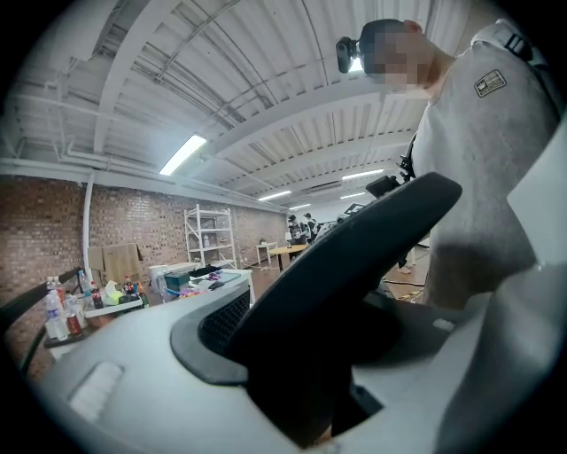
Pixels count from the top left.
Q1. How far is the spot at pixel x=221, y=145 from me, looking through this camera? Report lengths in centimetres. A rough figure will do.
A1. 207

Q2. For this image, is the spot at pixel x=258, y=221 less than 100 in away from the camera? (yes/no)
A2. No.

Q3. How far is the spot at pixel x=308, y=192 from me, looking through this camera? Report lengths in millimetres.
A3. 4921

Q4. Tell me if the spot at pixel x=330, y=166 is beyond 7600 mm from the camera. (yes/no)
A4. No.

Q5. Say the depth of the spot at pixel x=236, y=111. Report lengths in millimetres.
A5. 1603

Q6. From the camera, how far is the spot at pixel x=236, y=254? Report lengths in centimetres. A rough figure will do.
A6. 441

